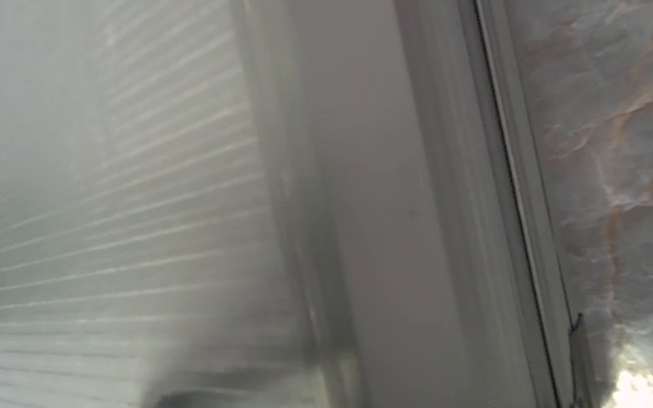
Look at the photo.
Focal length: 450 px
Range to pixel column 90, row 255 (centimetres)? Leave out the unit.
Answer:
10.6
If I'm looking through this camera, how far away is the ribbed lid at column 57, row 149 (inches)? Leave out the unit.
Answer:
4.3
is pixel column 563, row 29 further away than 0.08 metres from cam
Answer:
Yep
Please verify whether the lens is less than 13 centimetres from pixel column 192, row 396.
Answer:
Yep
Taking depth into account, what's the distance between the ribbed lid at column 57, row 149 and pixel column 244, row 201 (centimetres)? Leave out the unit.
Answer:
6.1
